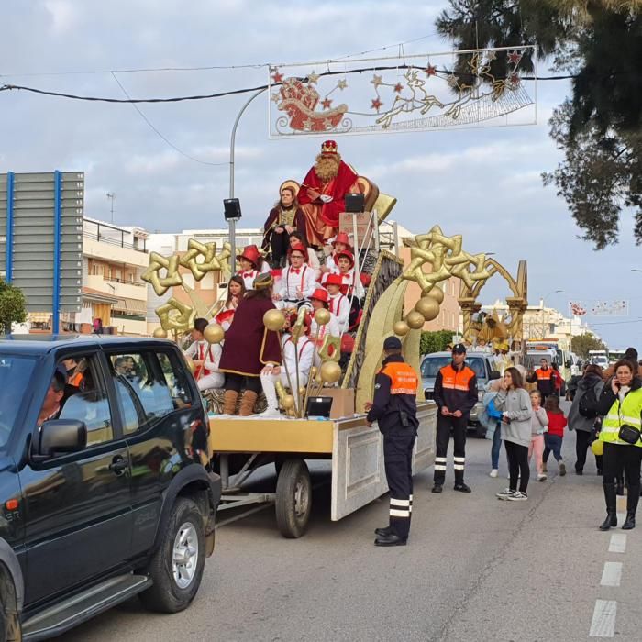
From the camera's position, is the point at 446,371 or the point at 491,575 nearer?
the point at 491,575

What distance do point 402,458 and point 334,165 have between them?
20.5ft

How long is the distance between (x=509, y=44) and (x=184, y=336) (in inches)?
326

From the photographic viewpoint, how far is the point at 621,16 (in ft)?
47.3

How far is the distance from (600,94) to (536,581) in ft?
40.5

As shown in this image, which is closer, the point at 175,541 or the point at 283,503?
the point at 175,541

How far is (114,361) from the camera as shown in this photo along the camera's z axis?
19.4ft

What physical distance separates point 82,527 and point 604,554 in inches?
202

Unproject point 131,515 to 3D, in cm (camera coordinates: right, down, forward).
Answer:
(-111, 114, 565)

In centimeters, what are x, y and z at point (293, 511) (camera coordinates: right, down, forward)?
(-25, 176, 891)

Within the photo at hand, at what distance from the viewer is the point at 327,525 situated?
9875mm

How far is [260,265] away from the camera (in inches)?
486

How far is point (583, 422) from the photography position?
46.4ft

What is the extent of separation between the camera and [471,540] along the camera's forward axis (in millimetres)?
9102

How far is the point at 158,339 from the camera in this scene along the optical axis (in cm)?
659

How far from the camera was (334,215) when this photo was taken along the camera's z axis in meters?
13.6

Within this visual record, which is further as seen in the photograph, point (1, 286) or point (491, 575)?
point (1, 286)

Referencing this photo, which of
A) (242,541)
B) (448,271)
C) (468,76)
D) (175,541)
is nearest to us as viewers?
(175,541)

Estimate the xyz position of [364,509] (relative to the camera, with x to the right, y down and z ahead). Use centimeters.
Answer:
(50, 215, 1100)

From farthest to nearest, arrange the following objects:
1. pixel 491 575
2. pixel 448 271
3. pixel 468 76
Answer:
1. pixel 468 76
2. pixel 448 271
3. pixel 491 575

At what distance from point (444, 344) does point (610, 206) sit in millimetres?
40670

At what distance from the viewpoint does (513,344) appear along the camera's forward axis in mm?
27359

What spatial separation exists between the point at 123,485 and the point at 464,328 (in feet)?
70.1
